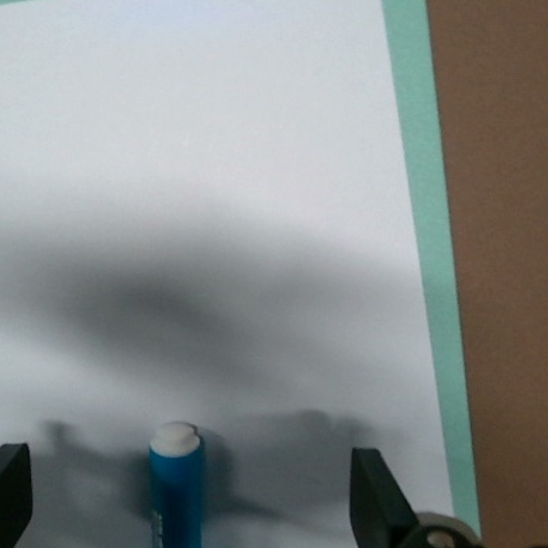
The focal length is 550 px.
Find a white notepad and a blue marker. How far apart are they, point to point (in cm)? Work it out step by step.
White notepad: pixel (128, 204), depth ~ 16.9 cm
Blue marker: pixel (176, 514), depth ~ 16.6 cm
Difference in the image plane ~ 9.6 cm
Depth difference = 16.9 - 16.6 = 0.3 cm
Total distance = sqrt(difference in the image plane**2 + depth difference**2) = sqrt(9.6**2 + 0.3**2) = 9.6 cm
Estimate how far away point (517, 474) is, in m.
0.183
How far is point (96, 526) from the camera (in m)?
0.177
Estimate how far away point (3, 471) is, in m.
0.132
